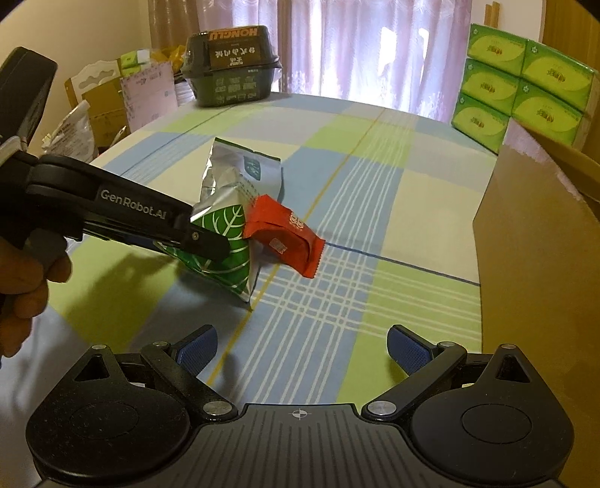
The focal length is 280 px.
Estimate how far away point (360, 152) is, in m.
0.366
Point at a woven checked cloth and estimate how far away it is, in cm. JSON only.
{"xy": [338, 300], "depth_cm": 20.3}
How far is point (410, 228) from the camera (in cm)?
25.8
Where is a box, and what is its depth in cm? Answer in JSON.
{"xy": [536, 240], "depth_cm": 12.2}
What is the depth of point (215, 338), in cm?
12.4
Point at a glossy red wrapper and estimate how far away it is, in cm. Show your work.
Pixel: (289, 240)
Edge pixels: (246, 210), (320, 259)
Apparent span = √((320 - 246)² + (259 - 210)²) = 89 px
Actual span ≈ 7.2 cm
Distance from the camera = focal length · actual span / apparent span = 280 · 7.2 / 89 = 22.7 cm
